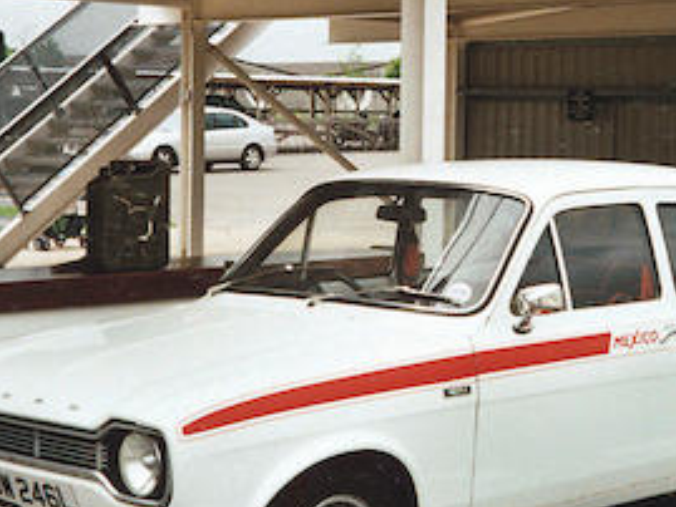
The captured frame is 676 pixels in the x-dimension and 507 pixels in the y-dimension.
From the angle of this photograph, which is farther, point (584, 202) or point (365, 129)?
point (365, 129)

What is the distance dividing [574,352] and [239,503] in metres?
1.61

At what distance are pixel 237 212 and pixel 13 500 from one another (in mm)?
21385

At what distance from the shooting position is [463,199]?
6331 mm

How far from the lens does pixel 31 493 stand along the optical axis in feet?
17.5

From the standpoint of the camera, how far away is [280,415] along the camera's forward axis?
511 cm

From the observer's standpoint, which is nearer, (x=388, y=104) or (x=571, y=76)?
(x=571, y=76)

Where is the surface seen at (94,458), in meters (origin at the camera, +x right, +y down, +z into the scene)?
(-0.78, 0.66, 5.11)

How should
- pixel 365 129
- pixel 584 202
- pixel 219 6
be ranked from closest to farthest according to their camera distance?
1. pixel 584 202
2. pixel 219 6
3. pixel 365 129

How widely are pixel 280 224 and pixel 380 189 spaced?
531 mm

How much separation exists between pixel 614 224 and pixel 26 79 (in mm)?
13198

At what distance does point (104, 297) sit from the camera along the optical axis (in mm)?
8244

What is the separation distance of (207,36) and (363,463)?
12031mm

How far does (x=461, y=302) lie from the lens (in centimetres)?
585

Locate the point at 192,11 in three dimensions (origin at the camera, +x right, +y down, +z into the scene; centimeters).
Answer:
(-154, -257, 1658)

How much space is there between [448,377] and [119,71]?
13518 mm

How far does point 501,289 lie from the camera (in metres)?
5.88

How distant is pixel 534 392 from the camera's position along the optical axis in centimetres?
585

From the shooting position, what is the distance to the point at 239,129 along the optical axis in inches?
1615

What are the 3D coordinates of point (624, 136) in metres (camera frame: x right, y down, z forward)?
(3.40, -1.39, 18.37)

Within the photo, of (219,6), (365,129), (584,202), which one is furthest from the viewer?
(365,129)

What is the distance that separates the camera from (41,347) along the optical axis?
5.91 m
